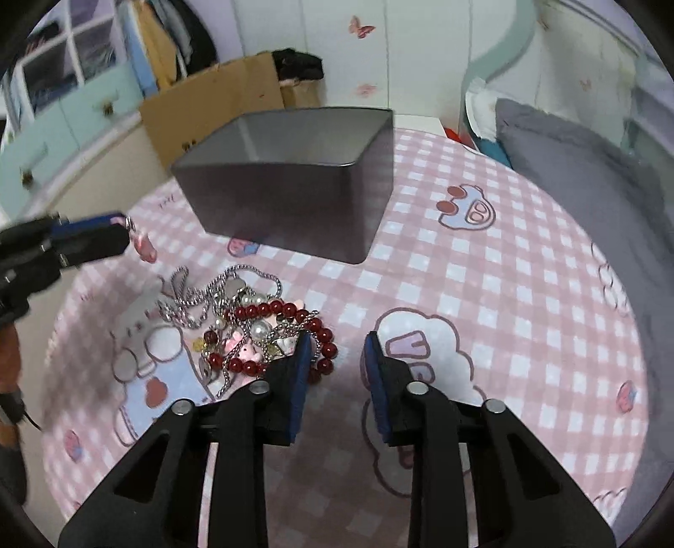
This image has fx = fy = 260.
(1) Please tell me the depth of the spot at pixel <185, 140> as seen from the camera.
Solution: Around 70.0 centimetres.
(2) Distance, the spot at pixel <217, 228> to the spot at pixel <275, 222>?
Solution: Around 6.4 centimetres.
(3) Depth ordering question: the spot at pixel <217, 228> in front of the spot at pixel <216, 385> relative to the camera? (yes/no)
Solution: No.
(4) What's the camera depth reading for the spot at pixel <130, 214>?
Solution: Around 25.1 centimetres.
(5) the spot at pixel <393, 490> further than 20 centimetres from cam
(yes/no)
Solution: No.
